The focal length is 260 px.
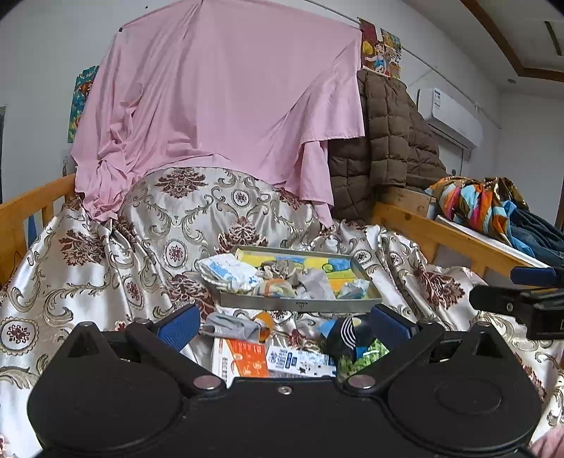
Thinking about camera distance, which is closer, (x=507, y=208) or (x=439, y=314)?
(x=439, y=314)

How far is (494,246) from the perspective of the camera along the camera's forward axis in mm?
555

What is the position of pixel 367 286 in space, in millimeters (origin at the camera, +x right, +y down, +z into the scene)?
(189, 100, 588)

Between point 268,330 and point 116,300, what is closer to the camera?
point 116,300

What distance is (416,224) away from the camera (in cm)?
80.1

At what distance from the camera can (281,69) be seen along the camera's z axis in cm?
108.1

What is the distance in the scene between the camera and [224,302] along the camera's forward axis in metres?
0.525

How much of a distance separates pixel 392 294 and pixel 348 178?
562 millimetres

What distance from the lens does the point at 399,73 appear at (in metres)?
1.385

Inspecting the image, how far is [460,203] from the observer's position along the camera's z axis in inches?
26.82

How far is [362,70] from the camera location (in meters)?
0.927

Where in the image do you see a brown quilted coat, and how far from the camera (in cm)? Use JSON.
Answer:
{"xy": [391, 148], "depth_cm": 85.4}

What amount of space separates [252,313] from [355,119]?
82.0 cm

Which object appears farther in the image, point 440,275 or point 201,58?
point 201,58

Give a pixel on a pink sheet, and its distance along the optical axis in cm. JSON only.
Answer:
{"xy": [226, 106], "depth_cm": 104.6}

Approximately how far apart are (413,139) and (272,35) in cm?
85.0

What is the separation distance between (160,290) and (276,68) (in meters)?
1.135

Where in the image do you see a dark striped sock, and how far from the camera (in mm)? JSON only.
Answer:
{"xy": [347, 333], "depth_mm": 400}

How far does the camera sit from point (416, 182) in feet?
3.022

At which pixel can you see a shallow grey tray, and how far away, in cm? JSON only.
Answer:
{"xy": [300, 305], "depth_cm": 53.6}

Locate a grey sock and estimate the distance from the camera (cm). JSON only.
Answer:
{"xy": [234, 326], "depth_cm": 39.5}

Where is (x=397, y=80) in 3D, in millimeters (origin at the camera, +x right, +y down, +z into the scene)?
(497, -727, 939)
